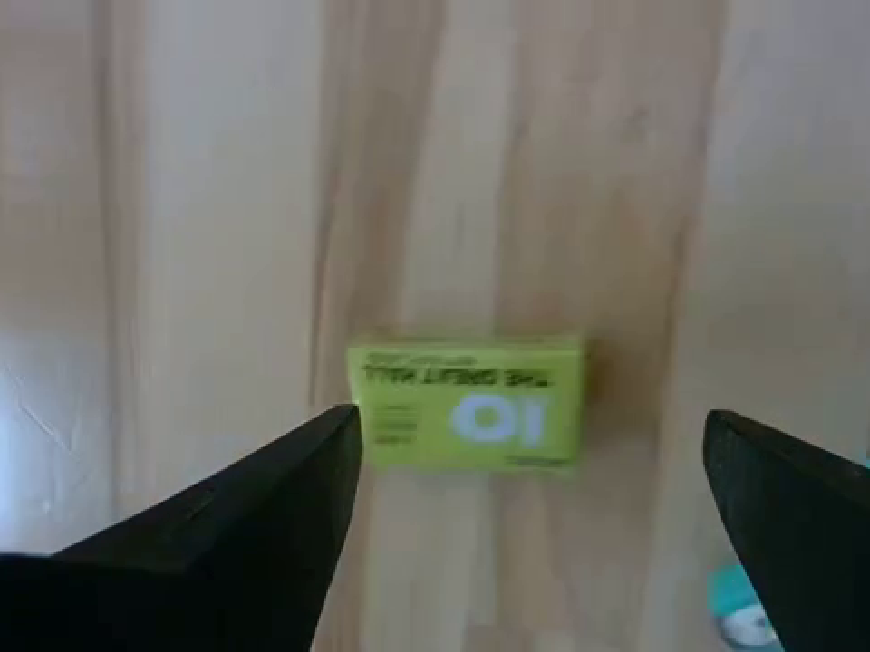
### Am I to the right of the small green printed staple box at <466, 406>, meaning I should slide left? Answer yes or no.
Yes.

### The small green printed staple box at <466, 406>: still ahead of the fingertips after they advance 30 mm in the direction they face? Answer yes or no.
No.

